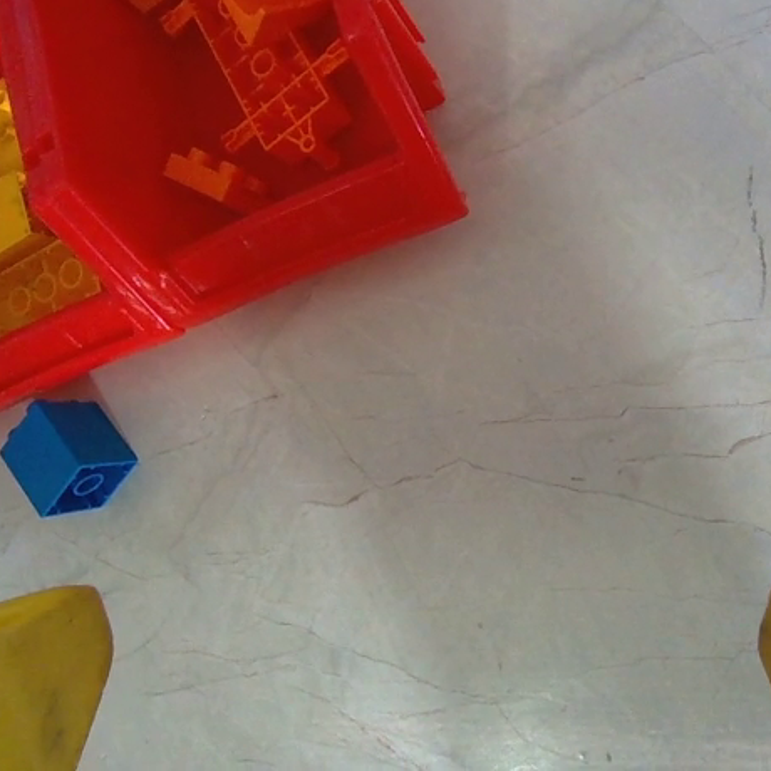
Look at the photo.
**Question:** Estimate the gripper-frame move that brings the fingertips to the orange lego at pixel [223, 183]. I need it in m. Leave out the unit. Use signs: + is left and up and forward.
**Answer:** [0.075, 0.028, 0.177]

**Question:** Going 0.5 metres along the direction the fingers point: short of the yellow brick at pixel [0, 233] still?
**Answer:** nope

**Question:** What's the distance between the gripper's fingertips and the blue brick at pixel [67, 456]? I need it in m. Leave out the unit.
**Answer:** 0.229

**Question:** Which way and how far, horizontally and vertically, to line the fingers up with the yellow brick at pixel [0, 233]? I need it in m. Leave out the unit. Positive means left and up.
**Answer:** [0.181, 0.002]

